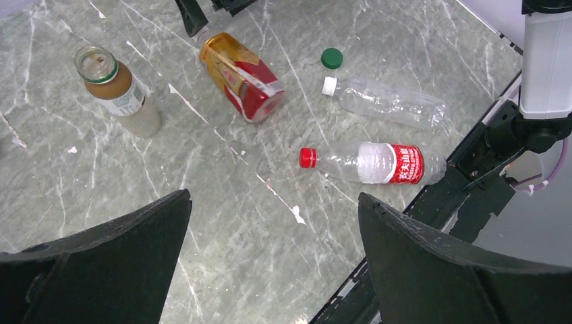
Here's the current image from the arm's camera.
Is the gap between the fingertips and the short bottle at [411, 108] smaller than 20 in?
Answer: yes
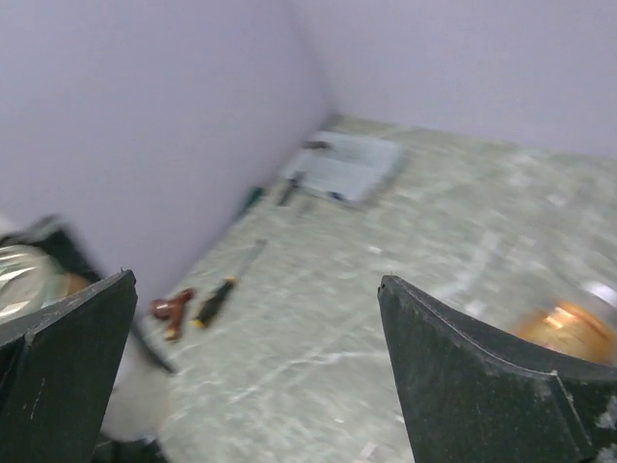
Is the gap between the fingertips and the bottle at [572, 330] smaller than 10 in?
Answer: no
